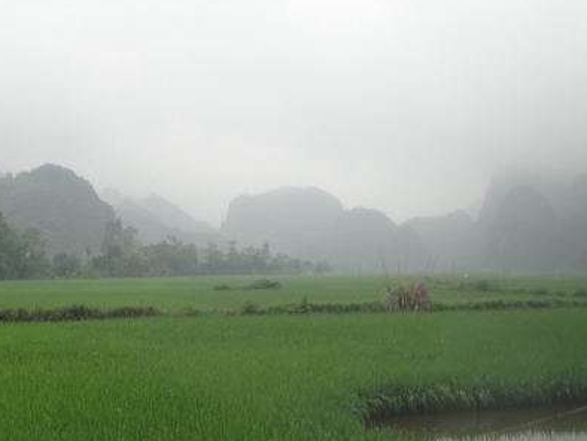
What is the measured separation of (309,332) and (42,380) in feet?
20.5

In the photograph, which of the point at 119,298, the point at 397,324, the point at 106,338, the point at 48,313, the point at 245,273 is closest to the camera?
the point at 106,338

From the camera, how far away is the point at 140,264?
63245 millimetres

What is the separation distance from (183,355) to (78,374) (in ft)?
6.84

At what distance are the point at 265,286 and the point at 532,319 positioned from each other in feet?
70.6

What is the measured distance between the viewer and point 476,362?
7199 mm

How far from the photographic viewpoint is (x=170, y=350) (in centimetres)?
897

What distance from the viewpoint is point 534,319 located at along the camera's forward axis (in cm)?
1055

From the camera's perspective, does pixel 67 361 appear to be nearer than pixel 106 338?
Yes

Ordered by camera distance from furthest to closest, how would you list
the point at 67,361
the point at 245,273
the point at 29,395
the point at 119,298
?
1. the point at 245,273
2. the point at 119,298
3. the point at 67,361
4. the point at 29,395

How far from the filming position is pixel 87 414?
4.79 metres

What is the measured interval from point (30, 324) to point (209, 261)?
57261 mm

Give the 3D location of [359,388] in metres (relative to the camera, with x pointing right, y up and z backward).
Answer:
(0.78, -2.01, -6.34)

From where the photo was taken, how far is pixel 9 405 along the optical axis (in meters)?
5.06

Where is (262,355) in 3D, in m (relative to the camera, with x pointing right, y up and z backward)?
(-0.49, -2.16, -8.40)

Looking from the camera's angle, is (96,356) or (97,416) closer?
(97,416)

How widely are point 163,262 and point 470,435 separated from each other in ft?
202

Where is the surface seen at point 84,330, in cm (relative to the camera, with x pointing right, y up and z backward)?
(-482, -253, -1200)

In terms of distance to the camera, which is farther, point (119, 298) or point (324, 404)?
point (119, 298)

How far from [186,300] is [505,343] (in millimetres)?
15423

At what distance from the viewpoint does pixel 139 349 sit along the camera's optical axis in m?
9.05

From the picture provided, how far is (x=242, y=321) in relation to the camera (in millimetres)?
14121

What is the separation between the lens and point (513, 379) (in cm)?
628
